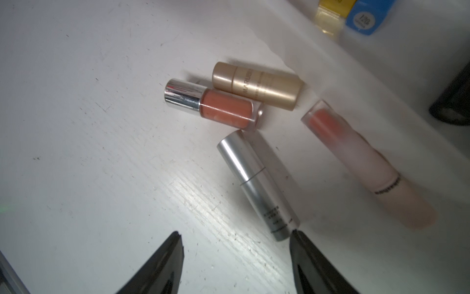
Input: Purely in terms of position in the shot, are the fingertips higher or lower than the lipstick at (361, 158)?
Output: lower
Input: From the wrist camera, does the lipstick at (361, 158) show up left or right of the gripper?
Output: right
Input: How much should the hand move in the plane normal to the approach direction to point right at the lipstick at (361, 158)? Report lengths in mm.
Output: right: 82 mm and up: 33 mm
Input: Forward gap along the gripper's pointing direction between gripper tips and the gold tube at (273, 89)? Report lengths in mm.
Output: about 57 mm
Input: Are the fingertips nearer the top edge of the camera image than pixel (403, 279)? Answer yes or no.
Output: yes
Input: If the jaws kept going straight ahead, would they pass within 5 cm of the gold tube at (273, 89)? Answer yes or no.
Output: no
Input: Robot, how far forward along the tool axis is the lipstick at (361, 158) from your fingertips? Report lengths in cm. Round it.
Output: about 3 cm
